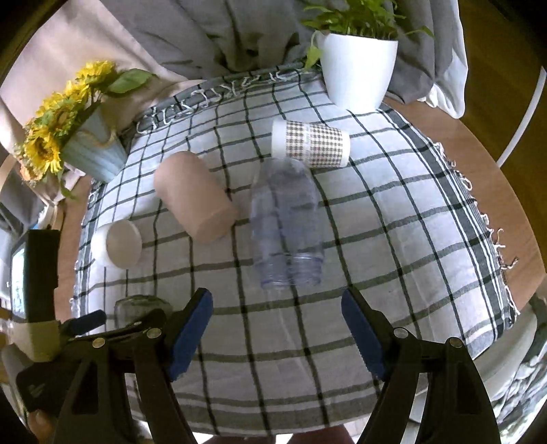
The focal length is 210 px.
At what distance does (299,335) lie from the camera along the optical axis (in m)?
0.192

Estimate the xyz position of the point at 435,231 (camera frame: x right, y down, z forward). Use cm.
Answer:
(19.9, -0.4, 20.8)

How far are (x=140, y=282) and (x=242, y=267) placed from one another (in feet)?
0.510

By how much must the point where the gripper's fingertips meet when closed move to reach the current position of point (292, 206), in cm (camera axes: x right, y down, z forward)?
(1.3, -6.1, 5.9)

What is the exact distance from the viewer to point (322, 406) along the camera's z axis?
15.4 cm

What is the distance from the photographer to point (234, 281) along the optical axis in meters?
0.227

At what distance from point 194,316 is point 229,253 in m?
0.157

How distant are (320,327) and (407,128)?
1.132ft

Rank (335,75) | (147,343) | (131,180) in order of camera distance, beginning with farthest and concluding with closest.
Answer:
(131,180)
(335,75)
(147,343)

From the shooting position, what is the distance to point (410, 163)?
25.5 centimetres

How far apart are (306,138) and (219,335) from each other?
24.2 cm

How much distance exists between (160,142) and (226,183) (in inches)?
9.56

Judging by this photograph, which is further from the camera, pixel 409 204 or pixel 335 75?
pixel 335 75

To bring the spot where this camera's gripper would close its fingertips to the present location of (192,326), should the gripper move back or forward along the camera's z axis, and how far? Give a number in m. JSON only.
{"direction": "back", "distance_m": 0.045}

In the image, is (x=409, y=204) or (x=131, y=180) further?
(x=131, y=180)

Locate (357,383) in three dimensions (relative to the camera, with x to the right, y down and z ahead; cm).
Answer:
(8.0, 14.8, 16.0)

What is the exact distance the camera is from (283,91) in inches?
15.07

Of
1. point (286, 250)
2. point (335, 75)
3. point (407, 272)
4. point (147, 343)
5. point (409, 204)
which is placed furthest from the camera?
point (335, 75)

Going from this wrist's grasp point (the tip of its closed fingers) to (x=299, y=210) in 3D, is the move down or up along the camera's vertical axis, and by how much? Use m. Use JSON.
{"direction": "up", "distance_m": 0.058}

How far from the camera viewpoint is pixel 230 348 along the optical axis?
0.195 metres

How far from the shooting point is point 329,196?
0.253 meters

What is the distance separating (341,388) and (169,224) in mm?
299

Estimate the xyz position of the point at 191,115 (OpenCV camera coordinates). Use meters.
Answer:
(-0.197, -0.277, 0.403)

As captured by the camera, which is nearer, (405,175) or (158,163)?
(405,175)

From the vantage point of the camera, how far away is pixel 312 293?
0.208 metres

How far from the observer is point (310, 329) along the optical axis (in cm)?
19.3

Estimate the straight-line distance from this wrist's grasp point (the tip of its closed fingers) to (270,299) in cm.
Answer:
8.9
